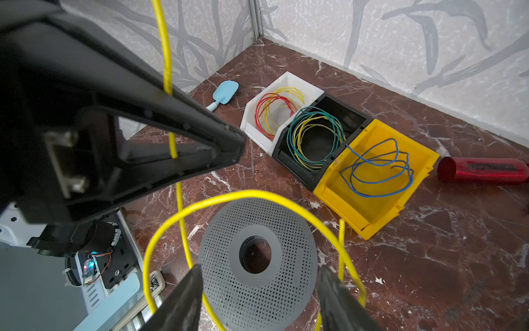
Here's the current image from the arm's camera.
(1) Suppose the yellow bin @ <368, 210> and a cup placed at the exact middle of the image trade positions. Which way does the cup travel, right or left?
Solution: Right
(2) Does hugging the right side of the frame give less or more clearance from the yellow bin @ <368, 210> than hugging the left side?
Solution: Less
